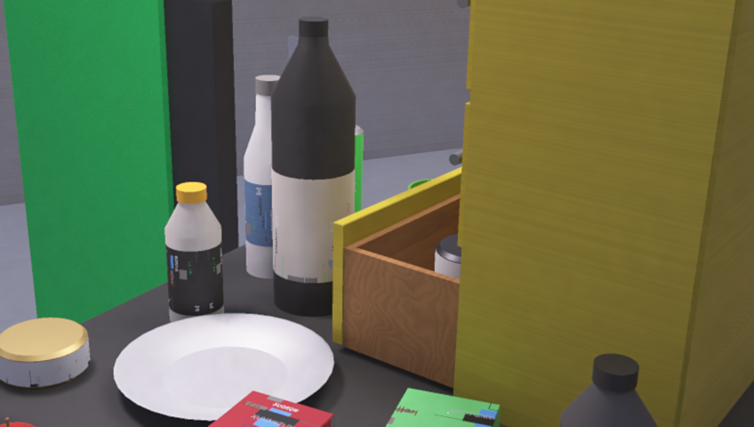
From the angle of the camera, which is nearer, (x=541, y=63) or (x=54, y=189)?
(x=541, y=63)

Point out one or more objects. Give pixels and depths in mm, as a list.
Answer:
- bottle (310, 170): 1006 mm
- plate (221, 364): 954 mm

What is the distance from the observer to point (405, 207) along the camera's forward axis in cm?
102.3

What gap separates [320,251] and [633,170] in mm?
399

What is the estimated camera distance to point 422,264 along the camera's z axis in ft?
3.48

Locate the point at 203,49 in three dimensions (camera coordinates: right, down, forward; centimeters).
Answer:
(-36.0, -34.0, 205.0)

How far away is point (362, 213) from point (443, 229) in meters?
0.14

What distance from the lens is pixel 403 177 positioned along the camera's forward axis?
4.56 metres

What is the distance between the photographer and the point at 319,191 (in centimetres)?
101.5

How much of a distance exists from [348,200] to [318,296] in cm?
10.8

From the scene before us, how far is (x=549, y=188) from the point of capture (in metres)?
0.78

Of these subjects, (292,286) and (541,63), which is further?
(292,286)

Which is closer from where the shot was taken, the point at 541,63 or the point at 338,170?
the point at 541,63

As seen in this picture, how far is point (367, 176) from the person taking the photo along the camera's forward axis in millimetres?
4558

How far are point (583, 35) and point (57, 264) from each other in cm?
202.4

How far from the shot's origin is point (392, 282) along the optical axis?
0.93 m

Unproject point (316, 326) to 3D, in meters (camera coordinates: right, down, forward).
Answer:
(-0.063, 0.119, 1.042)

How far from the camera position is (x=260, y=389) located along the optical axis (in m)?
0.91
